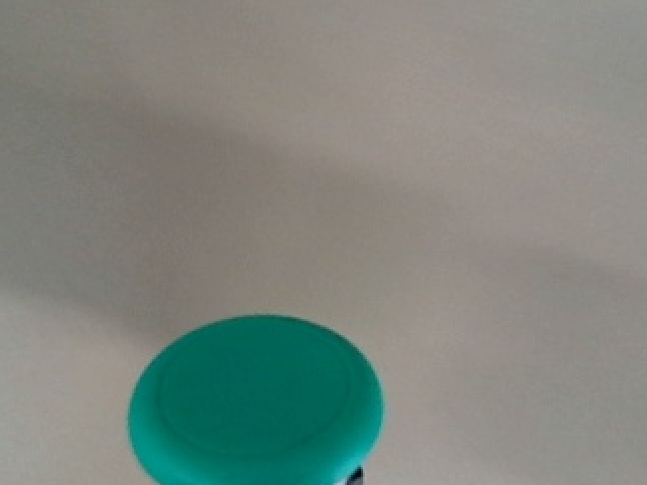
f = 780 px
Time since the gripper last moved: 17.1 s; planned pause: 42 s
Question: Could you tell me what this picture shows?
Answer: A rounded green cap or lid pokes up from the bottom edge against a plain beige-grey surface with soft shadows across it.

Question: Estimate the true distance between the green-capped button @ <255, 441> and pixel <165, 285>.
Answer: 12.3 cm

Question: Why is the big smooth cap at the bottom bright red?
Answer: It isn't red; the cap is green.

Question: Depth reading at the green-capped button @ <255, 441>?
Answer: 11.4 cm

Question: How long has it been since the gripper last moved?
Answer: 17.1 seconds

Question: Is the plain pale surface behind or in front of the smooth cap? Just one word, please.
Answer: Behind

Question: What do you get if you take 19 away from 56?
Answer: Taking 19 away from 56 leaves 37.

